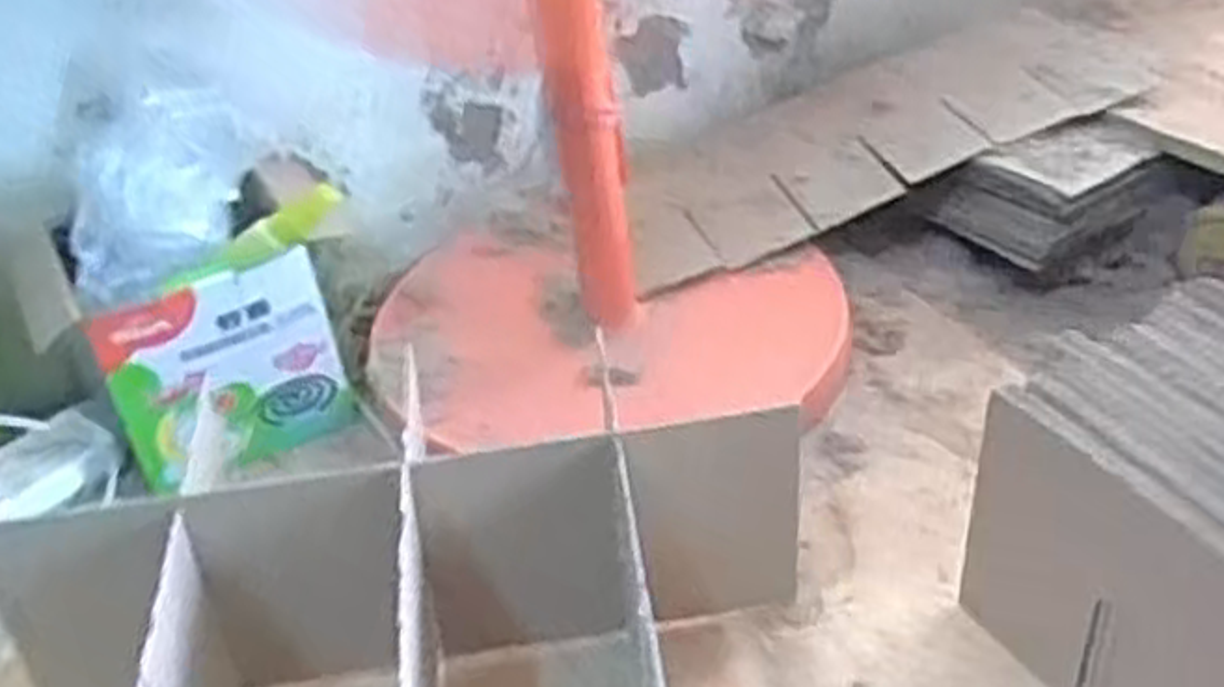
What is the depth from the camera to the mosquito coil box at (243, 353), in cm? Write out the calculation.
Opposite edges: (114, 410), (335, 335)
True size across the line of sight ≈ 13.9 cm
Apparent size = sqrt((335 - 114)^2 + (410 - 335)^2) = 233 px
Focal length ≈ 1310 px
Distance from the camera = focal length * true size / apparent size = 1310 * 13.9 / 233 = 78.2 cm
